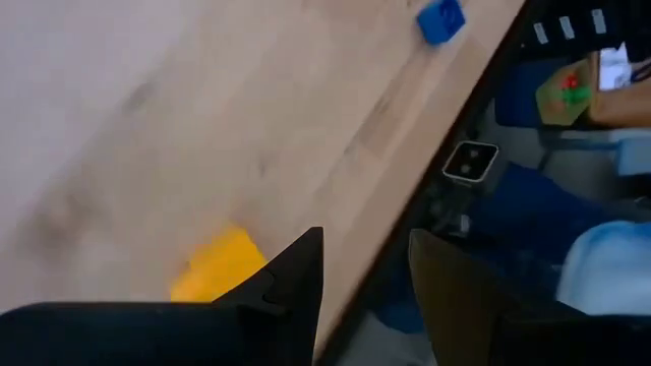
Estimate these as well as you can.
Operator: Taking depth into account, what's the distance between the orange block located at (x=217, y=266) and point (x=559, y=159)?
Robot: 249.5 cm
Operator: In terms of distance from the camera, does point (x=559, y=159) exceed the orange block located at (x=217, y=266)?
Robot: yes
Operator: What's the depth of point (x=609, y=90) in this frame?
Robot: 97.6 cm
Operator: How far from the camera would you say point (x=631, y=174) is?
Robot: 83.4 cm
